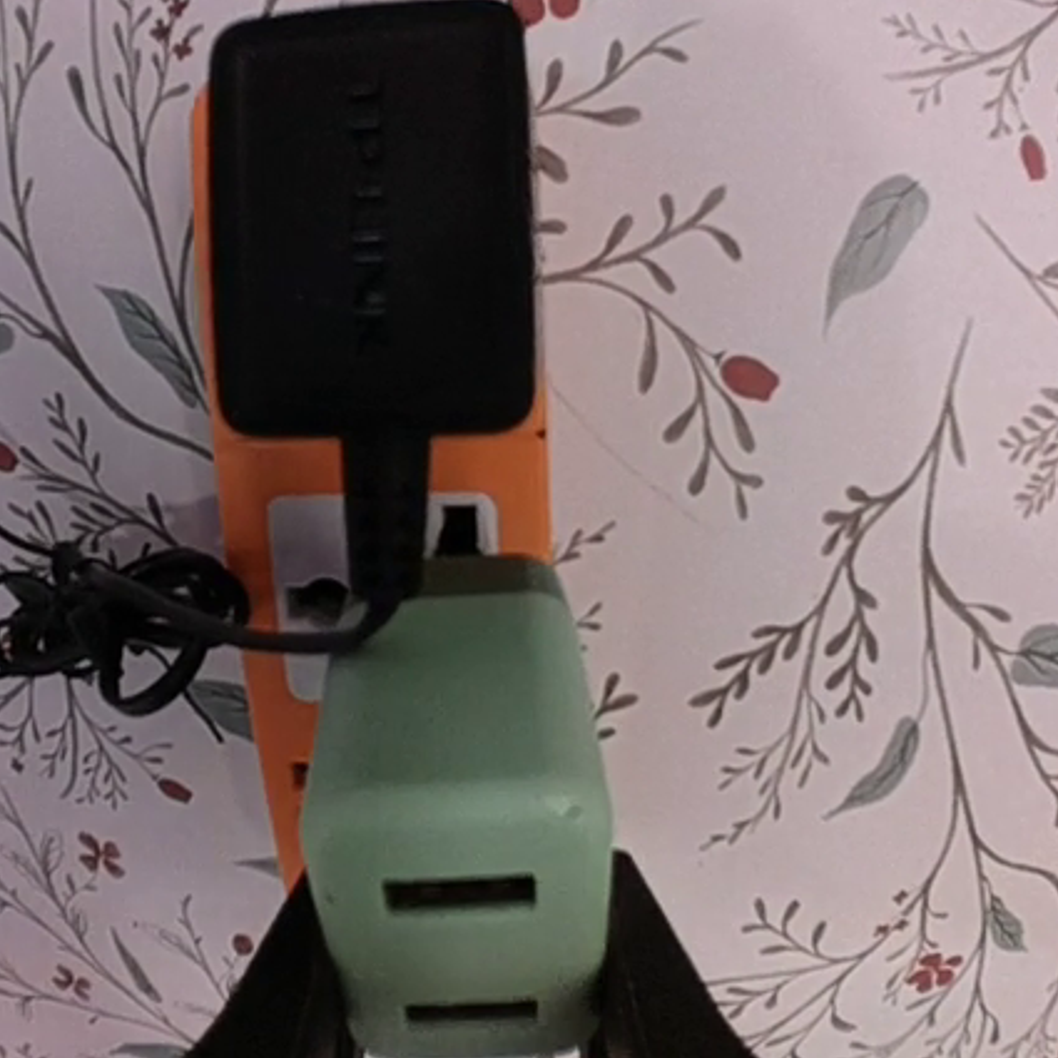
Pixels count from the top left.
- If you cropped rows off the top of the photo one at a time, which of the orange power strip or the black adapter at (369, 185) would disappear first?
- The black adapter
- To set a cup down as far from the black adapter as possible, which side of the image should it go on, left or right?
- Right
- If a portrait-mode effect kept the foreground crisp and blurred the background, which of the orange power strip or the black adapter would end up sharper?
- The black adapter
- If you read the image row by row starting at the bottom edge, which of the orange power strip or the black adapter comes up first?
- The orange power strip
